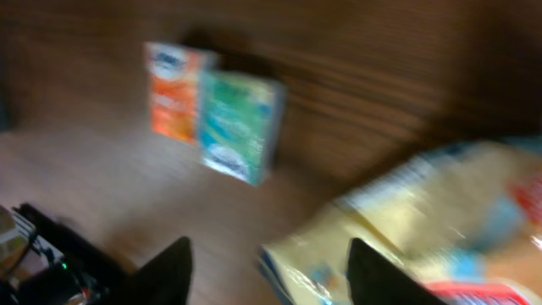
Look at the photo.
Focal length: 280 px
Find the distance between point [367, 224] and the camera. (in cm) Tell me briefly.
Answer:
17.9 cm.
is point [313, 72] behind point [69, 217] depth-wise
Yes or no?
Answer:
no
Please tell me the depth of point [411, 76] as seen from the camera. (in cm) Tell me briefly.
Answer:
Close to 15.8 cm.
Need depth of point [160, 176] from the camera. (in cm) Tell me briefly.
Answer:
Close to 29.8 cm.
